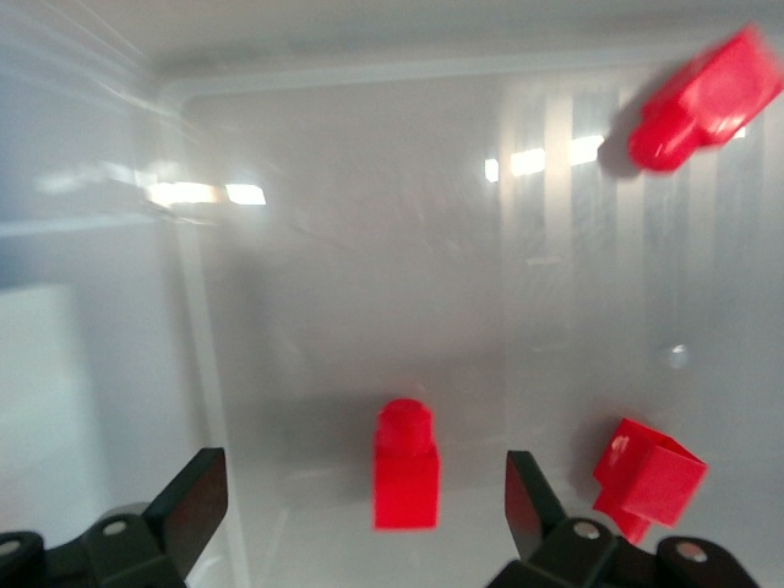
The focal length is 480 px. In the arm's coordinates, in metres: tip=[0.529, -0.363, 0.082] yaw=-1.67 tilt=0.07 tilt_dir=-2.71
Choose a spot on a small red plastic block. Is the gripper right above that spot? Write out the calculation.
Small red plastic block: pixel (406, 464)
Spot straight below the gripper: (370, 394)
Offset right in the picture ≈ 0.016 m
Offset up in the picture ≈ -0.023 m
Picture right, in the arm's axes = (cos(yaw), sin(yaw)) = (cos(-1.67), sin(-1.67)) = (-0.099, -0.995)
Picture up, in the arm's axes = (-sin(yaw), cos(yaw)) = (0.995, -0.099)
Move = offset right · picture right + offset up · picture up = 0.016 · (-0.099, -0.995) + (-0.023) · (0.995, -0.099) = (-0.024, -0.014) m
Target = tip + move = (0.529, -0.363) + (-0.024, -0.014) = (0.505, -0.377) m
Length of the move = √((-0.024)² + (-0.014)²) = 0.028 m
Lined up (within 0.02 m)? 0.028 ≥ 0.02, so no
